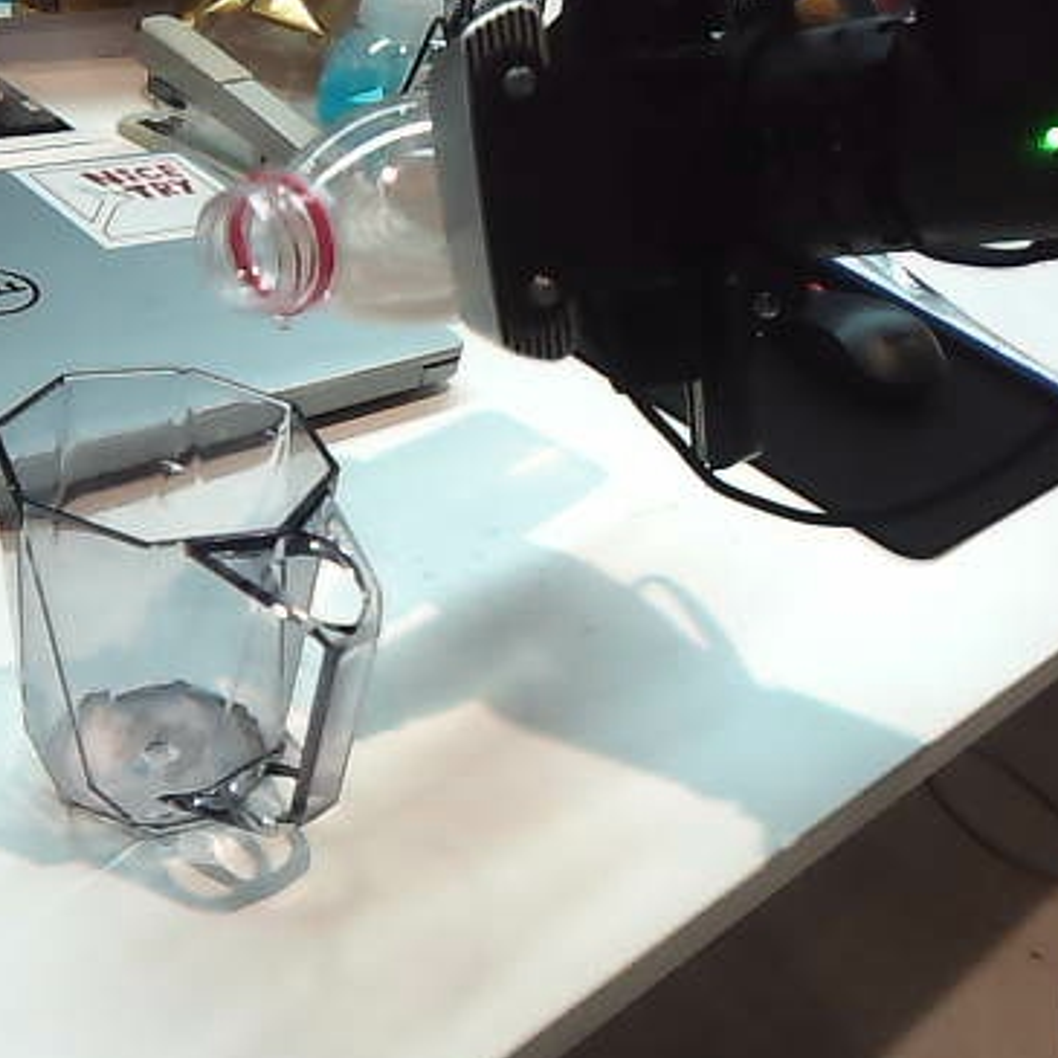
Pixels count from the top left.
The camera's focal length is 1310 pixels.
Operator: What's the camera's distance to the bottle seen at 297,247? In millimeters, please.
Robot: About 333 mm from the camera.
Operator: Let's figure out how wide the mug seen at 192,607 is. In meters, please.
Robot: roughly 0.088 m
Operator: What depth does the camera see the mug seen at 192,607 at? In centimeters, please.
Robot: The mug seen at 192,607 sits about 30.3 cm away.
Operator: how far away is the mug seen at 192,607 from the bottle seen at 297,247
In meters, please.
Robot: About 0.099 m, straight-line.
